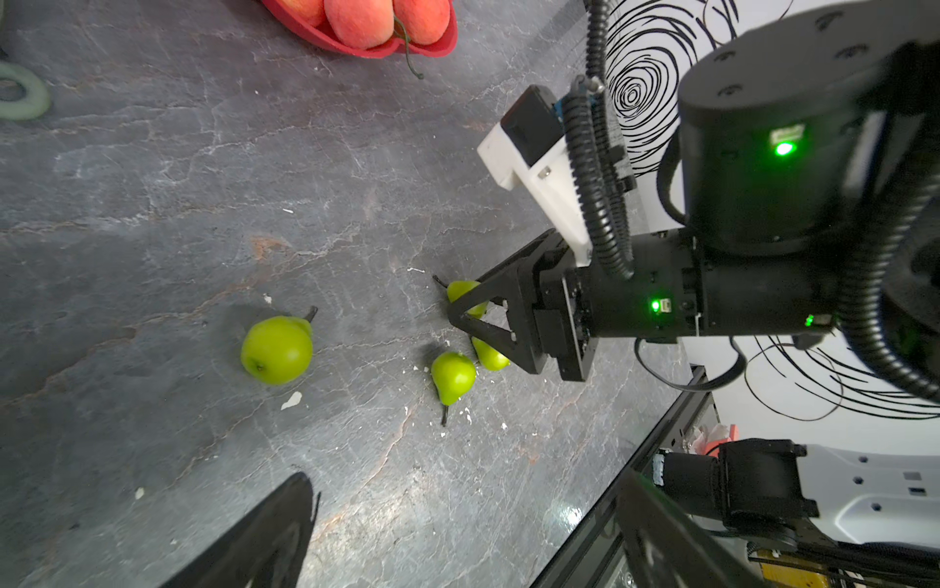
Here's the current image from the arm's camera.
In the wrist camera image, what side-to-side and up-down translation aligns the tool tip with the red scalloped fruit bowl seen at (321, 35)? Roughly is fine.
Before approaching the red scalloped fruit bowl seen at (321, 35), the arm must first move 8 cm to the left and 13 cm up.

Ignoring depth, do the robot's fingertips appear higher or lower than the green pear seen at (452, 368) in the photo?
In the photo, the robot's fingertips appear lower than the green pear seen at (452, 368).

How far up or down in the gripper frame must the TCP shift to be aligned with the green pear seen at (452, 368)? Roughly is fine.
The up/down offset of the green pear seen at (452, 368) from the tool axis, in the tool frame, is 5 cm down.

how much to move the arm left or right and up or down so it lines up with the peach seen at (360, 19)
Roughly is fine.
To face the peach seen at (360, 19) head-on, the hand should translate 6 cm to the left and 14 cm up.

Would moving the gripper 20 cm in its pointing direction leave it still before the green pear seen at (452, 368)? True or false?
False

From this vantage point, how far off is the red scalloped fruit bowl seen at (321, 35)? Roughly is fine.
The red scalloped fruit bowl seen at (321, 35) lies at roughly 18 cm from the camera.

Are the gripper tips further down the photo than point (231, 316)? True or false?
True.

